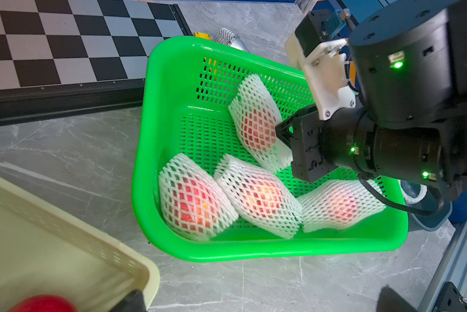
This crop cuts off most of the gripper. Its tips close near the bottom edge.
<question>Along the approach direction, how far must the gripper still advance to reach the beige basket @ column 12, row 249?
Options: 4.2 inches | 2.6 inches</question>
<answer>4.2 inches</answer>
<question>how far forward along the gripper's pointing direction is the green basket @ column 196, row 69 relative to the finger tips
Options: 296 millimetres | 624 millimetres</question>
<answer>296 millimetres</answer>
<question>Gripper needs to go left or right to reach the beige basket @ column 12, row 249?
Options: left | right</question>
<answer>left</answer>
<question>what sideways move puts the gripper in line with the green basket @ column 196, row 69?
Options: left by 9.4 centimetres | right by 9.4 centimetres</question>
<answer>left by 9.4 centimetres</answer>
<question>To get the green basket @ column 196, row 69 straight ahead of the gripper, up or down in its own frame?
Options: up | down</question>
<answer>up</answer>
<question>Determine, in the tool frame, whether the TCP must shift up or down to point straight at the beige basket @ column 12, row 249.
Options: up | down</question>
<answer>down</answer>
